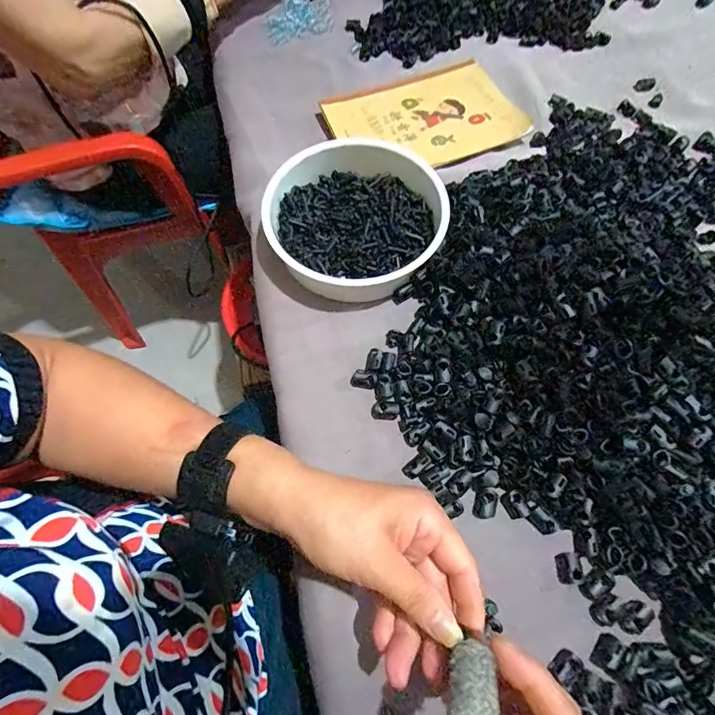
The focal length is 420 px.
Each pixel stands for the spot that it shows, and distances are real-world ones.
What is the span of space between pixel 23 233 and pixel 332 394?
124.6 centimetres

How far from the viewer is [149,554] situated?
297 mm

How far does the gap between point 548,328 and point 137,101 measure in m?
0.60

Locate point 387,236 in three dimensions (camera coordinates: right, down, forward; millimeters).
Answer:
(28, -111, 384)

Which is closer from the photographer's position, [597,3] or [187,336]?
[597,3]

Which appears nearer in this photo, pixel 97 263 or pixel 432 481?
pixel 432 481

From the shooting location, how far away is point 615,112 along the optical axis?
0.49 meters

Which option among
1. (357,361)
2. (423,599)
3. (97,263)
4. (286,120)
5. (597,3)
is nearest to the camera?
(423,599)

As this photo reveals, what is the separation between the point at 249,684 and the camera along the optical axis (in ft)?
1.07

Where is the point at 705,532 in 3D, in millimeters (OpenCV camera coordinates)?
(236, 119, 283)

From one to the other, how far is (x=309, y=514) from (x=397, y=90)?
1.621 ft

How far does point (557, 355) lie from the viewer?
1.015ft

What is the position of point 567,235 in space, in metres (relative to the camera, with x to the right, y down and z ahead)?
(0.174, -0.102, 0.347)

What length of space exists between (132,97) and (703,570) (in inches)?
30.08

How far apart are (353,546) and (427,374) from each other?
0.15 m

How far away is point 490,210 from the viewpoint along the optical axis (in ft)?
1.26

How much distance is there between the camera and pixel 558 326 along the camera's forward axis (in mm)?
317

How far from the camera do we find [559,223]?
0.36 meters

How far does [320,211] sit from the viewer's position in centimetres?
39.8

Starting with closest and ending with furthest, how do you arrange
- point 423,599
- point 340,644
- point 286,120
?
point 423,599, point 340,644, point 286,120

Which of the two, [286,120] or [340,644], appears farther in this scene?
[286,120]

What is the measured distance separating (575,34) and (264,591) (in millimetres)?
750

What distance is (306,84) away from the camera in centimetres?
51.3
